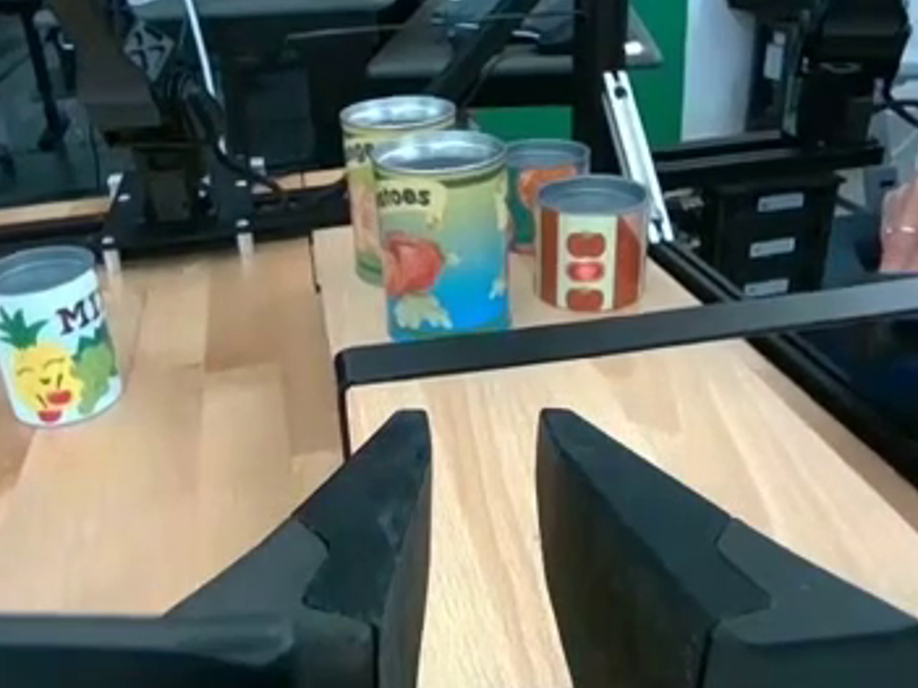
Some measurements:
Which way, left or right, should the pineapple can at (x=45, y=307) be dragged across the image to reach the green can at (x=440, y=168)?
Answer:
Right
Taking the pineapple can at (x=45, y=307) as the starting point, is the green can at (x=440, y=168) up or down in the frame?
Answer:
Up
